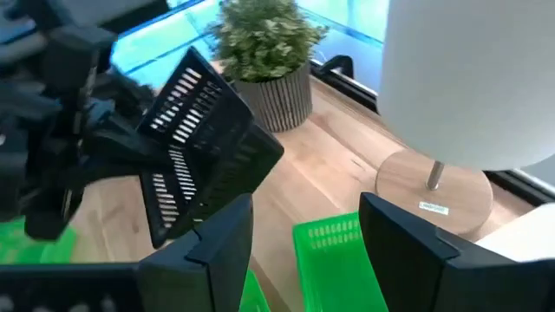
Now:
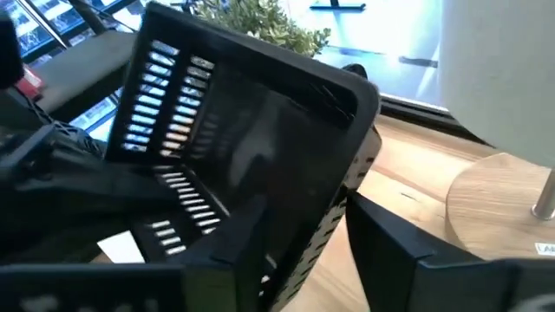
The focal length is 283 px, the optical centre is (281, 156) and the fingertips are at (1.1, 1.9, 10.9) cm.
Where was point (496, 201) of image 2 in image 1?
[407, 174]
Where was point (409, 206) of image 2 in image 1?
[355, 170]
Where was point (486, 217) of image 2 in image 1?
[397, 182]
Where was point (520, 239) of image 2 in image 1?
[413, 198]
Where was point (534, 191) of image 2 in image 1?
[427, 172]
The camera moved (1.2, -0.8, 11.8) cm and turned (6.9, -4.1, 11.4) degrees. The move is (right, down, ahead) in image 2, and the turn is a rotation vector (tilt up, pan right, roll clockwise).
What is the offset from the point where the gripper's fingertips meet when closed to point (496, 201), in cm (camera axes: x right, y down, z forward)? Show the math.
Match in image 1: (407, 174)
Lens distortion: small
Without the rotation = (407, 174) rotated by (-6.9, 4.1, -11.4) degrees = (438, 181)
Parallax in x = 438 - 496 = -58 px
Pixels from centre = 438 - 281 = 157 px
Depth = (focal length * move right - pixels from centre * move ahead) / parallax = (283 * 1.2 - 157 * 11.8) / (-58) = (339.6 - 1852.6) / (-58) = -1513 / (-58) = 26.1 cm
Right of the camera ≈ 20.2 cm
Down from the camera ≈ 4.2 cm
Offset = (right, down, depth) - fingertips = (20.2, 4.2, 26.1) - (1.1, 1.9, 10.9) = (19.1, 2.3, 15.2) cm
Between the fingers? no
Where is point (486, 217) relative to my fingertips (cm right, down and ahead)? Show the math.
Match in image 1: (397, 182)
Lens distortion: small
Without the rotation = (397, 182) rotated by (-6.9, 4.1, -11.4) degrees = (430, 191)
Parallax in x = 430 - 486 = -56 px
Pixels from centre = 430 - 281 = 149 px
Depth = (focal length * move right - pixels from centre * move ahead) / parallax = (283 * 1.2 - 149 * 11.8) / (-56) = (339.6 - 1758.2) / (-56) = -1418.6 / (-56) = 25.3 cm
Right of the camera ≈ 18.5 cm
Down from the camera ≈ 5.5 cm
Offset = (right, down, depth) - fingertips = (18.5, 5.5, 25.3) - (1.1, 1.9, 10.9) = (17.4, 3.6, 14.4) cm
Between the fingers? no
